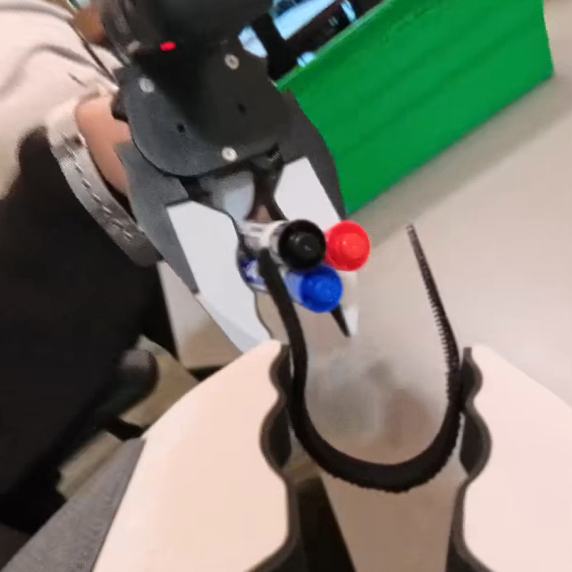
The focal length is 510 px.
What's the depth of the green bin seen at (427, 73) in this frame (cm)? 44.7
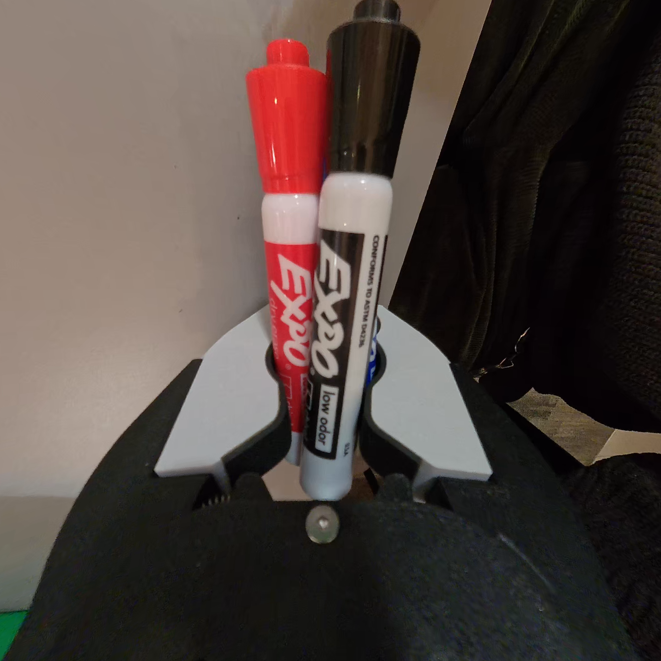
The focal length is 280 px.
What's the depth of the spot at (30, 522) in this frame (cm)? 15.0
